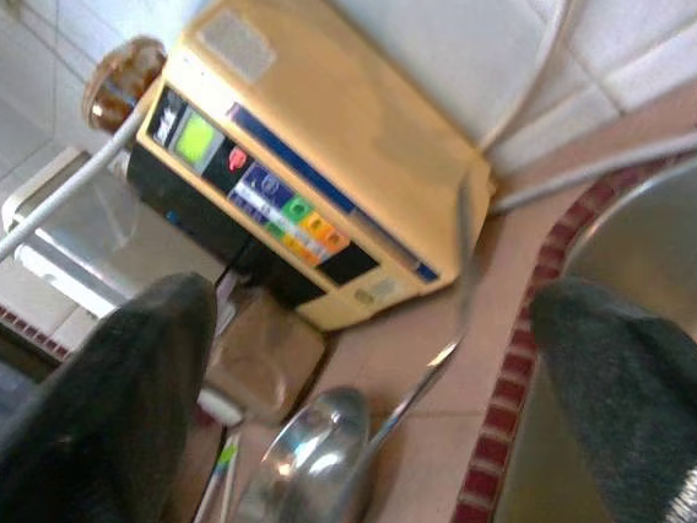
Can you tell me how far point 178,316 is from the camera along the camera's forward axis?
81 mm

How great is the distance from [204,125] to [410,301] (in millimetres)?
245

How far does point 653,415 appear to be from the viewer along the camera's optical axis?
0.066 m

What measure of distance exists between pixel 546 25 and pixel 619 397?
378 mm

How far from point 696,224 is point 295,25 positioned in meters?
0.320

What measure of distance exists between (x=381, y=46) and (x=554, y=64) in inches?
5.98

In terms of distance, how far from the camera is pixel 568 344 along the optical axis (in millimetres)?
87

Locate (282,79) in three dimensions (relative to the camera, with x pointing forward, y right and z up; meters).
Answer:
(0.350, -0.047, 0.131)

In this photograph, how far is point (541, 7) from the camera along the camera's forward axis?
1.202 feet

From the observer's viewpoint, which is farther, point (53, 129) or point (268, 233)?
point (53, 129)

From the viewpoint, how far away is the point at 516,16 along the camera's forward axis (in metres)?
0.379

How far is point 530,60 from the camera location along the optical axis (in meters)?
0.398

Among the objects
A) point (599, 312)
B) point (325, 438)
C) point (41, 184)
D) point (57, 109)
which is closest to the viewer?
point (599, 312)

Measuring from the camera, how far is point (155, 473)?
70 mm

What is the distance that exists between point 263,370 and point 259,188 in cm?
19.9

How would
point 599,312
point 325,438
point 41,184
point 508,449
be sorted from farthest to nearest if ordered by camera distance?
point 41,184, point 325,438, point 508,449, point 599,312

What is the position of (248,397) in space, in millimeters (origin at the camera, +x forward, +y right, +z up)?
(497, -102, -138)

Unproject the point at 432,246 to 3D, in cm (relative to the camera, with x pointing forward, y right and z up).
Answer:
(38.0, 6.5, 1.2)

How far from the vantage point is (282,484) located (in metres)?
0.411

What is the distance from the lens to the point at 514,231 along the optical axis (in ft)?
1.341

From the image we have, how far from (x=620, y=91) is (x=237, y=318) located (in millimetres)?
394

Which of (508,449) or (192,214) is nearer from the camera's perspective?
(508,449)

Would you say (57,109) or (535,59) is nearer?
(535,59)
